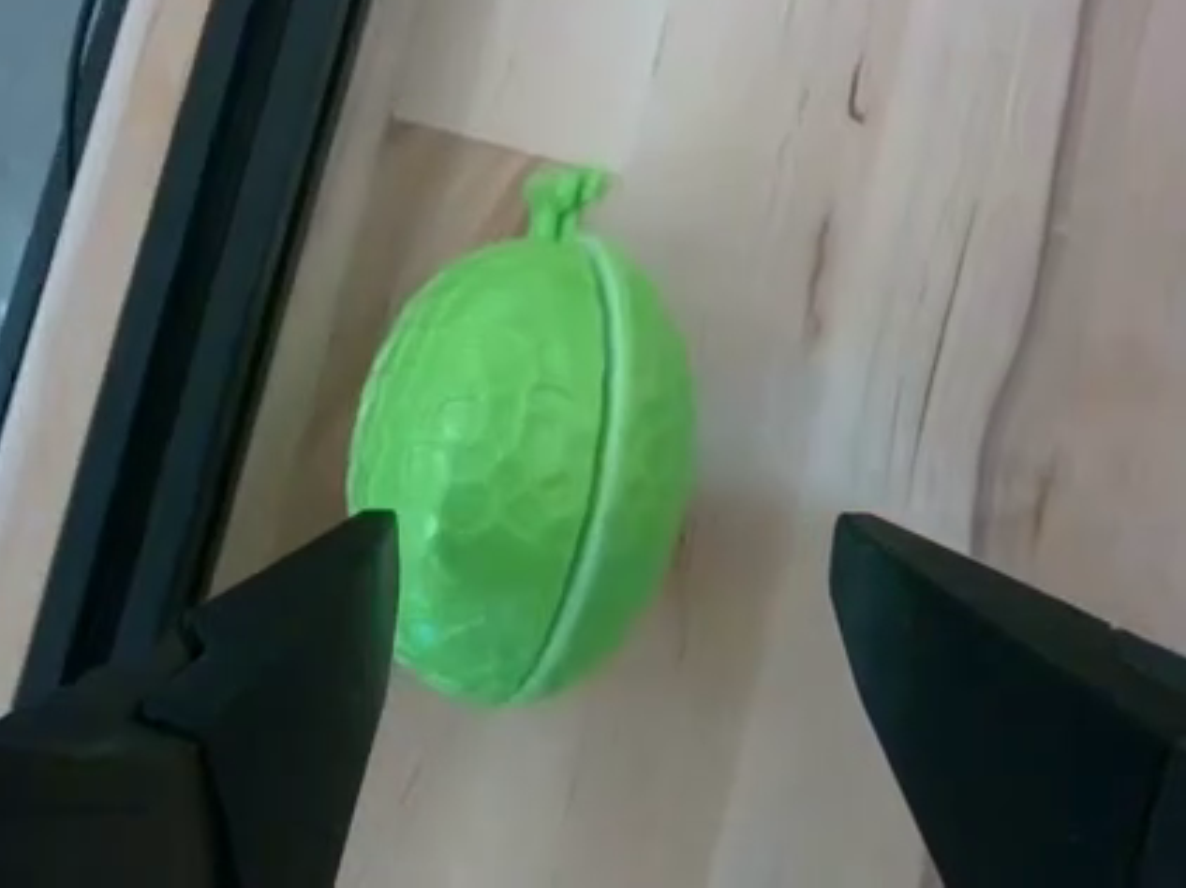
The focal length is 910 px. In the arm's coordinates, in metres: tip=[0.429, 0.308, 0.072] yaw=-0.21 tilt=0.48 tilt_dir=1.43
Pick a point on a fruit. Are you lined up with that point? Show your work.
Fruit: pixel (524, 510)
Going straight down, the gripper lands at: (616, 546)
Gap right in the image ~ -0.012 m
Gap up in the image ~ 0.005 m
Image right, in the arm's axes = (cos(yaw), sin(yaw)) = (cos(-0.21), sin(-0.21)) = (0.978, -0.208)
Image up, in the arm's axes = (-sin(yaw), cos(yaw)) = (0.208, 0.978)
Move = gap right * image right + gap up * image up = -0.012 * (0.978, -0.208) + 0.005 * (0.208, 0.978) = (-0.011, 0.007) m
Target = tip + move = (0.429, 0.308) + (-0.011, 0.007) = (0.418, 0.315) m
Length of the move = sqrt((-0.011)**2 + 0.007**2) = 0.013 m
Lined up (within 0.02 m)? 0.013 < 0.02, so yes
